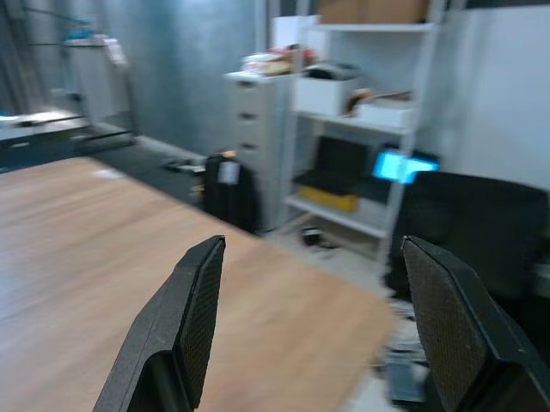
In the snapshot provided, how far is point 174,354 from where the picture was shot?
0.065m

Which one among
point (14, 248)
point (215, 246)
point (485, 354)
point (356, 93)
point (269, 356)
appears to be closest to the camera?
point (485, 354)

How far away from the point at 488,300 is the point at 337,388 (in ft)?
0.716

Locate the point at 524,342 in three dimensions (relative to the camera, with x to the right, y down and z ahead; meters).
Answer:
(0.047, 0.026, 0.065)

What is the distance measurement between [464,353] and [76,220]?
0.513 m

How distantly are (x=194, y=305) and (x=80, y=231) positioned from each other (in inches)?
17.36

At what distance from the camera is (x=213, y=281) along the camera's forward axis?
0.303 feet

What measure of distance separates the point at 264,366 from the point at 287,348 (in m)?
0.028

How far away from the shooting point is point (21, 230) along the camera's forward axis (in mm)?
452

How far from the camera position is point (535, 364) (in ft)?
0.199

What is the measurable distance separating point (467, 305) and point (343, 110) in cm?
137.1

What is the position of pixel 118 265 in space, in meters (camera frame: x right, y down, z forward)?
(-0.172, 0.070, 0.382)

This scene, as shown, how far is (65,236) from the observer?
438 millimetres

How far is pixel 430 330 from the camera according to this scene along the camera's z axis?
0.087m

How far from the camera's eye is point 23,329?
0.299 m

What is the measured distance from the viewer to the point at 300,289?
351 mm

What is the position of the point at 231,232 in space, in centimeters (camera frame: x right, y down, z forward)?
(-5.5, 3.9, 44.9)

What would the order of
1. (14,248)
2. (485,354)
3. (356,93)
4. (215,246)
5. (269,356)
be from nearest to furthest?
(485,354)
(215,246)
(269,356)
(14,248)
(356,93)

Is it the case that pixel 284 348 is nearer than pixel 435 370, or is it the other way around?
pixel 435 370

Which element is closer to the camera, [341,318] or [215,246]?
[215,246]

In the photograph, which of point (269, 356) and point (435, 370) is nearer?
point (435, 370)

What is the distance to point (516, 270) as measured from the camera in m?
0.986

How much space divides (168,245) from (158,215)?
0.086 metres
